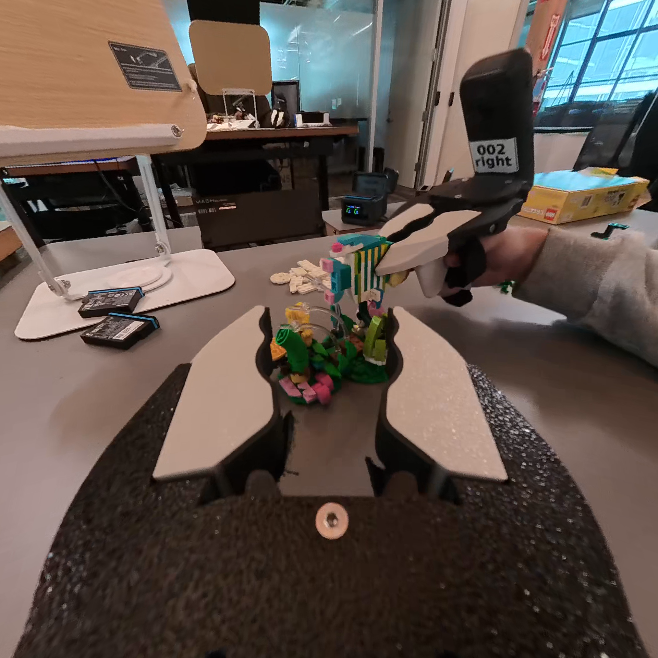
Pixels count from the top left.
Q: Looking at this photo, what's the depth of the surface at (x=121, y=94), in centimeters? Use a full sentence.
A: The z-distance from the camera to the surface at (x=121, y=94) is 29.7 centimeters.
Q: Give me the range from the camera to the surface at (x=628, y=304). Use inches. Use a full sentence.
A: The range from the camera to the surface at (x=628, y=304) is 9.4 inches.
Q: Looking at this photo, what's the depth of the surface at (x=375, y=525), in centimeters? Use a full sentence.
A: From the lens, the surface at (x=375, y=525) is about 4.9 centimeters away.
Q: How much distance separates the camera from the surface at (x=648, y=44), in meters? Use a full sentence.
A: The surface at (x=648, y=44) appears at a camera distance of 3.500 meters.
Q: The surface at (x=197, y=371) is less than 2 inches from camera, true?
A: No.
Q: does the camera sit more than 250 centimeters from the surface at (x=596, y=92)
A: Yes.
